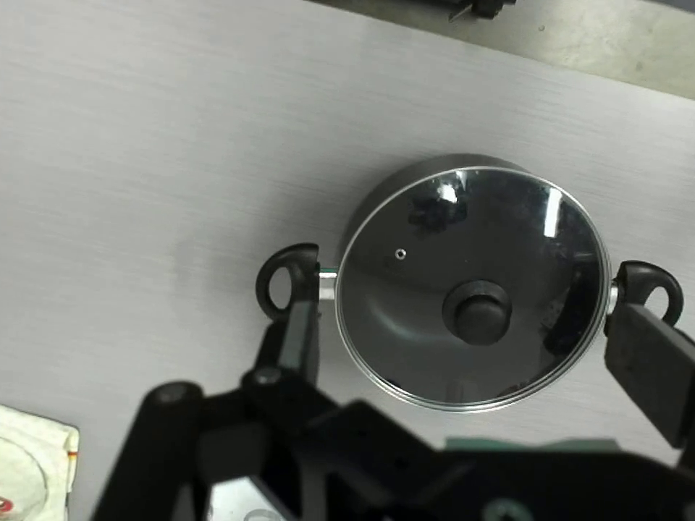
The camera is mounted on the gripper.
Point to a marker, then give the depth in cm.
This image doesn't seem to have a marker in it.
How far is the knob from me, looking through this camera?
45.6cm.
